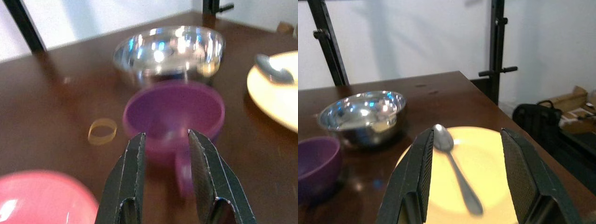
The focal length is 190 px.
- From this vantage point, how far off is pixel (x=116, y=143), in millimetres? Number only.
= 251
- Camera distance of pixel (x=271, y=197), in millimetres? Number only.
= 178
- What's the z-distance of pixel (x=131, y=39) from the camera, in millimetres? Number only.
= 362
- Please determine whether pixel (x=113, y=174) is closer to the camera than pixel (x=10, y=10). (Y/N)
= Y.
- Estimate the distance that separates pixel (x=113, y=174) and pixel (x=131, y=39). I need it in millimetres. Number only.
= 330
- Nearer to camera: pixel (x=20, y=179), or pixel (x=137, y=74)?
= pixel (x=20, y=179)
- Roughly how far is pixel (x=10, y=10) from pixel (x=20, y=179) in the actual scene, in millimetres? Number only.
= 693
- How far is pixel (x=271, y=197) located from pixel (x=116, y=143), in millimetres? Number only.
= 177
